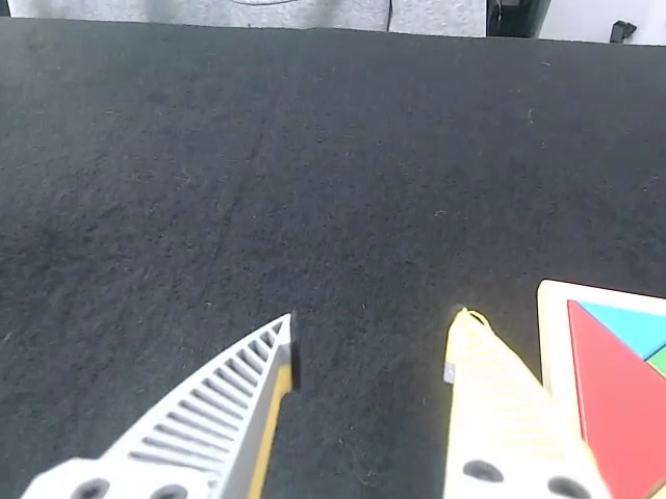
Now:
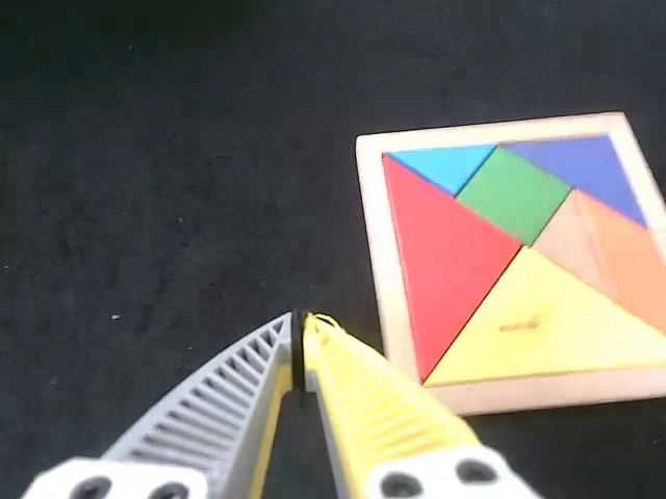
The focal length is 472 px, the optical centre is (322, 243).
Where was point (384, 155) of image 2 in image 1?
[570, 302]
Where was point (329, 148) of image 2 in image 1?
[512, 280]
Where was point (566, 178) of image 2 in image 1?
out of view
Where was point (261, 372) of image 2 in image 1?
on the gripper
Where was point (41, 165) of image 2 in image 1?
[252, 229]
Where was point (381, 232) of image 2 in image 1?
[561, 375]
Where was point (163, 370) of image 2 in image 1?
[321, 444]
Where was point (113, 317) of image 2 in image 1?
hidden
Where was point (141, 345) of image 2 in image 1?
[304, 412]
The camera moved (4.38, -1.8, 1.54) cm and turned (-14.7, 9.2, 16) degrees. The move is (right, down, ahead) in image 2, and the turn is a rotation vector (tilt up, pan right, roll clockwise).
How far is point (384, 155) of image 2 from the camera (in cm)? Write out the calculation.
Same point in image 1: (570, 302)
Lens distortion: small
With the camera's turn undone = (570, 302) rotated by (14.7, -9.2, -16) degrees = (474, 124)
Shift in x = 474 - 384 = 90 px
Pixels from centre = 474 - 322 = 152 px
Depth = (focal length * move right - pixels from centre * move ahead) / shift = (472 * 4.38 - 152 * 1.54) / 90 = (2067.36 - 234.08) / 90 = 1833.28 / 90 = 20.4 cm
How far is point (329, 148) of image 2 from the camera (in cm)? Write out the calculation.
Same point in image 1: (512, 280)
Lens distortion: small
With the camera's turn undone = (512, 280) rotated by (14.7, -9.2, -16) degrees = (419, 118)
Shift in x = 419 - 329 = 90 px
Pixels from centre = 419 - 322 = 97 px
Depth = (focal length * move right - pixels from centre * move ahead) / shift = (472 * 4.38 - 97 * 1.54) / 90 = (2067.36 - 149.38) / 90 = 1917.98 / 90 = 21.3 cm
